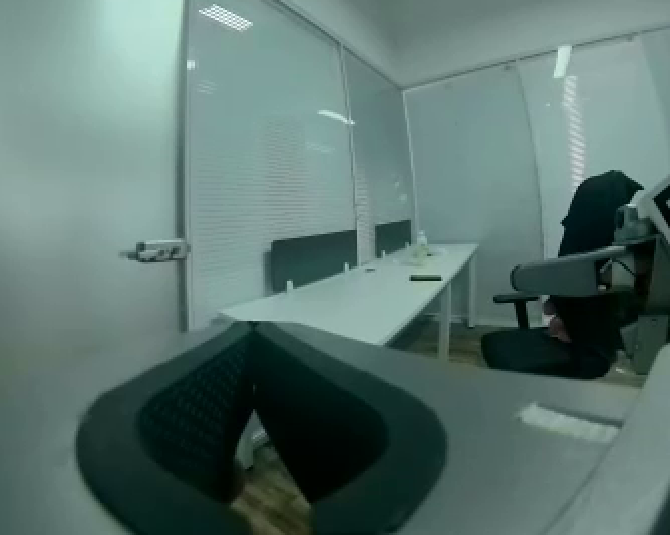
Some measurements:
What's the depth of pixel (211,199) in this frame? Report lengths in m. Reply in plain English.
About 1.05 m.
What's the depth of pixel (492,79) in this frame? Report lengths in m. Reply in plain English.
About 2.30 m.
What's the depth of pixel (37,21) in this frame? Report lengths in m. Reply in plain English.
About 0.38 m.
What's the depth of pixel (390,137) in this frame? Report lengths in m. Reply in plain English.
About 2.43 m.
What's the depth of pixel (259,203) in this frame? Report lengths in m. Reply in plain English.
About 1.27 m.
